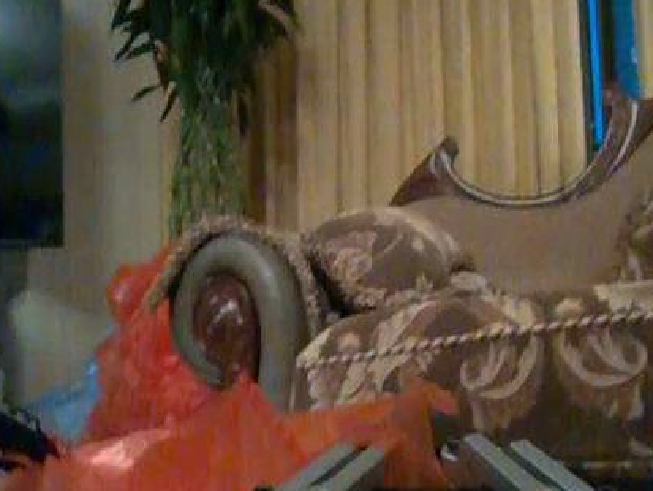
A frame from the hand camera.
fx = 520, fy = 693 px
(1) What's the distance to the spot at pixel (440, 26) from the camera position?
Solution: 2.42 m
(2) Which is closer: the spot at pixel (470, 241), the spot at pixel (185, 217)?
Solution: the spot at pixel (470, 241)
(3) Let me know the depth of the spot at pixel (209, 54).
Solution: 2.13 m
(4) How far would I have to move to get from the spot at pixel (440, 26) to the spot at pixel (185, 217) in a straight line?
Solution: 1.34 m
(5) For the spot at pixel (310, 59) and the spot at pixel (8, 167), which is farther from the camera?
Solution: the spot at pixel (310, 59)
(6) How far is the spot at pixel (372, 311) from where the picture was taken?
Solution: 0.99 m
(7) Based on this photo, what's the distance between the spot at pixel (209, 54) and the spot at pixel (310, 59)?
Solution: 0.72 m
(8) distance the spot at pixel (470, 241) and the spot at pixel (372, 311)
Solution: 0.84 m
